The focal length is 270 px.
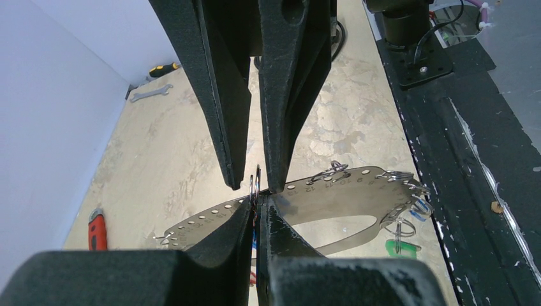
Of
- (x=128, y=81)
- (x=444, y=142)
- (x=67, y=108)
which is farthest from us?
(x=128, y=81)

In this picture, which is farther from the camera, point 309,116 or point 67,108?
point 67,108

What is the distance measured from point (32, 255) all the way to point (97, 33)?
581mm

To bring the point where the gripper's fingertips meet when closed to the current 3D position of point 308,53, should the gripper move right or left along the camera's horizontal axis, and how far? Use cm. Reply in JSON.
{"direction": "right", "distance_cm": 2.3}

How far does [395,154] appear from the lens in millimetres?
355

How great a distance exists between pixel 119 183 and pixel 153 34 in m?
0.425

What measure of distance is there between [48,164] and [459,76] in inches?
32.68

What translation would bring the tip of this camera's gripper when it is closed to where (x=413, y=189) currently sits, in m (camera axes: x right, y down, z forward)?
(0.085, -0.005, 0.003)

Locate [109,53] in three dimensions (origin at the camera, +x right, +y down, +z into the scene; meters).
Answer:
(-0.494, -0.305, 0.810)

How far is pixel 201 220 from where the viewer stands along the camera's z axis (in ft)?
0.562

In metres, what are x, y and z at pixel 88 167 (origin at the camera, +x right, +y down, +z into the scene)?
(-0.490, 0.033, 0.714)

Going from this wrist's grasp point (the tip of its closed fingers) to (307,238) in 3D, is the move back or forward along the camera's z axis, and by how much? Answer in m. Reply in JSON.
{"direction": "forward", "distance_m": 0.197}

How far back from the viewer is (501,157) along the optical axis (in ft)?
0.957

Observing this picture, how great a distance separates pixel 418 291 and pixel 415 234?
30.6 cm

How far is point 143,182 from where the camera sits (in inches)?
22.60

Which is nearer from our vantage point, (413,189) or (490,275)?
(413,189)

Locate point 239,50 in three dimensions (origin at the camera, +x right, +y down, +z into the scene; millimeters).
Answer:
(-17, -50, 131)

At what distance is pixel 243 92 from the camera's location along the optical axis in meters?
0.138

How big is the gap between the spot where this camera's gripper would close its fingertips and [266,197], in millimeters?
4

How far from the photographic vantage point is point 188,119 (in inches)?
24.40

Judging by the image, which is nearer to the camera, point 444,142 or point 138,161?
point 444,142

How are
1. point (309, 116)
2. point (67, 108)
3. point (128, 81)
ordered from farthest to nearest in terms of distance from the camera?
point (128, 81)
point (67, 108)
point (309, 116)

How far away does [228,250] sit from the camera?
0.263 ft

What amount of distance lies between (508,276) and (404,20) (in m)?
0.324

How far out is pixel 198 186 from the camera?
490 mm

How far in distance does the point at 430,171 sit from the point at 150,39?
77.9 cm

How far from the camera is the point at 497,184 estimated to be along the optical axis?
0.922 ft
